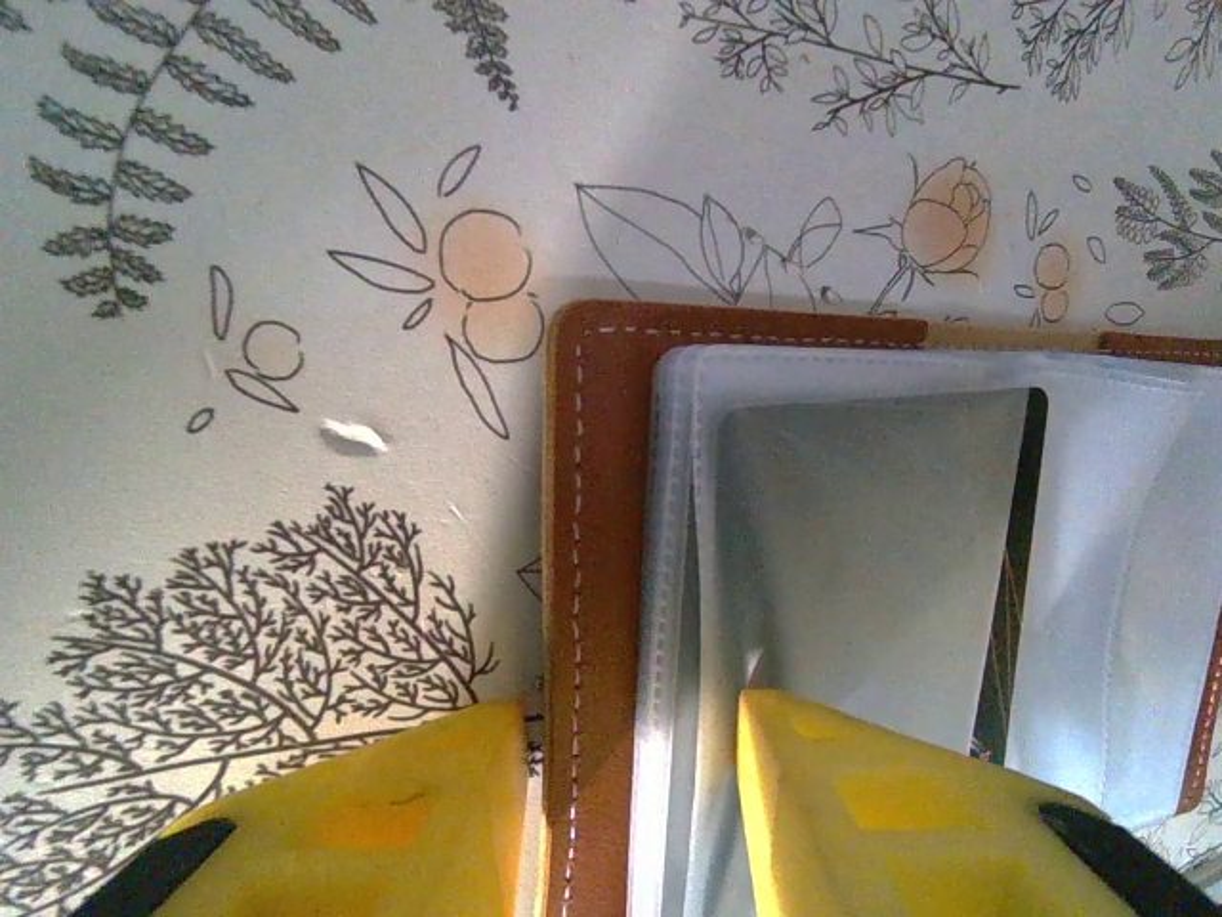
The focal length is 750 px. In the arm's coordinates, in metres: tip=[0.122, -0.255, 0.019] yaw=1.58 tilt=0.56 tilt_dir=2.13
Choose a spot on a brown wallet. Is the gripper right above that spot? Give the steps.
Brown wallet: at (596, 574)
Going straight down, the gripper lands at: (630, 730)
Offset right in the image ≈ -0.004 m
Offset up in the image ≈ 0.021 m
Image right, in the arm's axes = (cos(yaw), sin(yaw)) = (cos(1.58), sin(1.58)) = (-0.009, 1.000)
Image up, in the arm's axes = (-sin(yaw), cos(yaw)) = (-1.000, -0.009)
Move = offset right × image right + offset up × image up = -0.004 × (-0.009, 1.000) + 0.021 × (-1.000, -0.009) = (-0.021, -0.004) m
Goal = tip + move = (0.122, -0.255) + (-0.021, -0.004) = (0.101, -0.259) m
Length of the move = √((-0.021)² + (-0.004)²) = 0.021 m
Lined up (within 0.02 m)? 0.021 ≥ 0.02, so no
